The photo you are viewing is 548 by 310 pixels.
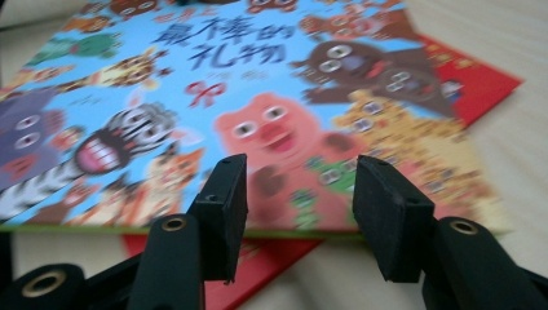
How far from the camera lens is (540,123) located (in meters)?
0.17

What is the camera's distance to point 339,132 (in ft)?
0.39

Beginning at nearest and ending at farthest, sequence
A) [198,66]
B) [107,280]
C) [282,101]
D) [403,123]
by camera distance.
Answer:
[107,280], [403,123], [282,101], [198,66]

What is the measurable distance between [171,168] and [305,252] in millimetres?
70

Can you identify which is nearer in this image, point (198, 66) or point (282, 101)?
point (282, 101)

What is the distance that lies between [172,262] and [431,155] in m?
0.10

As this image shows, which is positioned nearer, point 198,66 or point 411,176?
point 411,176

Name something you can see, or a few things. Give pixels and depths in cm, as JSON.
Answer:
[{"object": "red book", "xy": [472, 78], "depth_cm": 17.9}]

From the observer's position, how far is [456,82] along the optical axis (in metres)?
0.18

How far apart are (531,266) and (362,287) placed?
0.07 meters

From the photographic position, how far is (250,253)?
0.13 metres

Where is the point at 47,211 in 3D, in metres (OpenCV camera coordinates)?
(-0.082, 0.020, 0.100)

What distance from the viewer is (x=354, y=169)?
10.2 centimetres

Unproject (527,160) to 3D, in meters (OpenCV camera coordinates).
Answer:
(0.140, 0.003, 0.153)

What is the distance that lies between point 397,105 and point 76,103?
175 mm

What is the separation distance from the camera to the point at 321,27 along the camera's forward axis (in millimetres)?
195

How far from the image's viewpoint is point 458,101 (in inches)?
6.63

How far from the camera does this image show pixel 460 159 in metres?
0.10
